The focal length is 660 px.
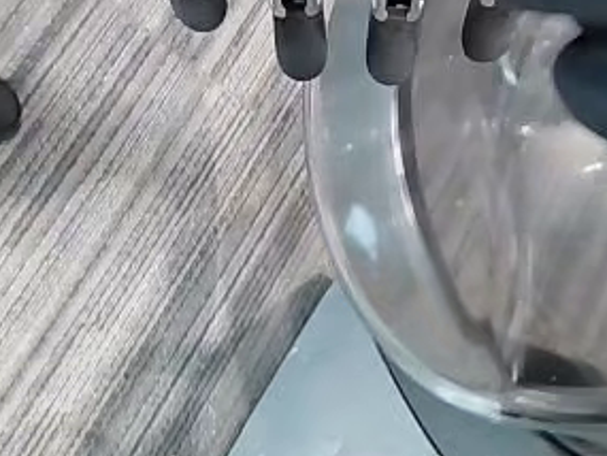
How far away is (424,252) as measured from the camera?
1.138 ft

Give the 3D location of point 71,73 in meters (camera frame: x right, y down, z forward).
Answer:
(-0.199, -0.135, 0.588)

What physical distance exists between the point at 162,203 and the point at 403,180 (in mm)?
337

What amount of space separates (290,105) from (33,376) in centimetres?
33.4

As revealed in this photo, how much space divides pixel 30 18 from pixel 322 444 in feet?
1.407

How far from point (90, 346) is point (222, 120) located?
23.4 centimetres

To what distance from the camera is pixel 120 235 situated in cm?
62.0

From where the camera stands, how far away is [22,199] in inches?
23.13

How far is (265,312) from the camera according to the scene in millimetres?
683

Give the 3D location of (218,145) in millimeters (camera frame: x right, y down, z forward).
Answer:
(-81, -80, 646)

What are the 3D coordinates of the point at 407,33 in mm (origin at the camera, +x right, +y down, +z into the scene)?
(27, -51, 168)

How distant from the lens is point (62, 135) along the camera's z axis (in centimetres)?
59.1

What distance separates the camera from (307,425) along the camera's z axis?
58.1cm

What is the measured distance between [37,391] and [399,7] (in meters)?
0.555

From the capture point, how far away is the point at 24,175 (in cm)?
58.5

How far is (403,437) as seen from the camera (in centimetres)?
48.9

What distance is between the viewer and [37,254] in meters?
0.597

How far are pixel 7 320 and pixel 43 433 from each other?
0.345ft
